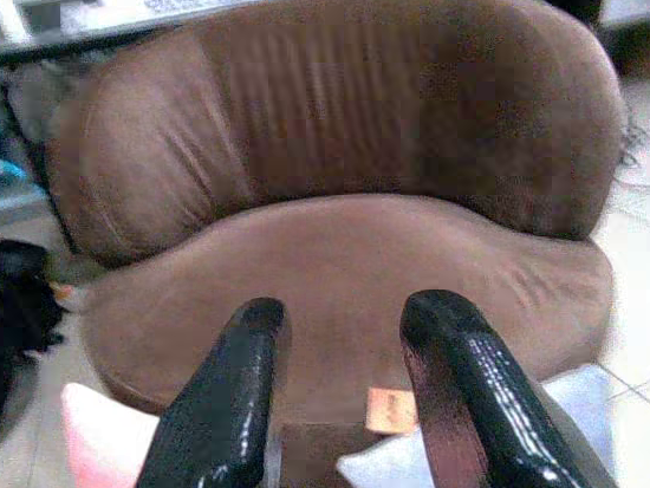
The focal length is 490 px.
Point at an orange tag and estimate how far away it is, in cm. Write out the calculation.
Location: (391, 409)
Edge pixels: (390, 434), (394, 390)
Apparent size = √((394 − 390)² + (434 − 390)²) = 44 px
True size ≈ 4.3 cm
Distance = focal length × true size / apparent size = 490 × 4.3 / 44 = 47.9 cm
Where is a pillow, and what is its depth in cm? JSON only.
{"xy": [108, 435], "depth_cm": 51.9}
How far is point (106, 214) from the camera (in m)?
0.74
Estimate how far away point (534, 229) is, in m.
0.70
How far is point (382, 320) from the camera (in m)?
0.55
